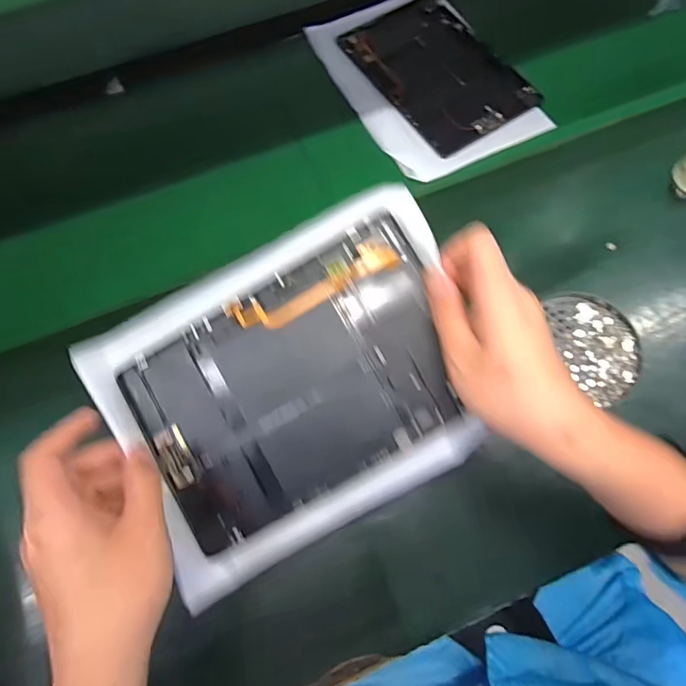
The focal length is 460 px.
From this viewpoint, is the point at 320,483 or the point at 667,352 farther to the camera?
the point at 667,352

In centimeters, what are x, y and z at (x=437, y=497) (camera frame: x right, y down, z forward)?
(8.9, 14.4, 43.0)

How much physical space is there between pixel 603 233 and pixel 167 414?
51.0cm

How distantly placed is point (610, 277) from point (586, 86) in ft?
0.92

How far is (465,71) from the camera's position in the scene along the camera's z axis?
0.57m

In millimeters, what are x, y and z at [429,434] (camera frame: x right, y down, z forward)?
(61, 65, 323)

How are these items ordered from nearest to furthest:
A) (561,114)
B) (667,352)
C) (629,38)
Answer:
(667,352)
(629,38)
(561,114)

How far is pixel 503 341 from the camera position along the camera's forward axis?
0.876 feet

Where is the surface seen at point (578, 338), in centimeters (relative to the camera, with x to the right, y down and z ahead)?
(23.2, -0.5, 44.7)

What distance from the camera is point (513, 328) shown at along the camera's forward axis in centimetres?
26.8

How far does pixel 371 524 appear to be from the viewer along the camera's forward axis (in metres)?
0.41

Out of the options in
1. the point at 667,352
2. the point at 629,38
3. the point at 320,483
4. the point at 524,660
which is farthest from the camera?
the point at 629,38

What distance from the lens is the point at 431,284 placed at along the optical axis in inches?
12.39

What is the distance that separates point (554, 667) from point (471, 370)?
26.8 centimetres

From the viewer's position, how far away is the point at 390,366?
32.6 cm

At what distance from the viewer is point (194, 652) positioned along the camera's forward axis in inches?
16.39

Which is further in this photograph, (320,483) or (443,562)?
(443,562)

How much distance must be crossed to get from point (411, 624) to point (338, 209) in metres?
0.35

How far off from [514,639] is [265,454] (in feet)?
0.90

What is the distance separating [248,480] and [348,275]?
0.546ft

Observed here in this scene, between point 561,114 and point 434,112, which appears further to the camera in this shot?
point 561,114

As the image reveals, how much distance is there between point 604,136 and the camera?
46.9cm

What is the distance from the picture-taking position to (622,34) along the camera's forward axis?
1.808 ft
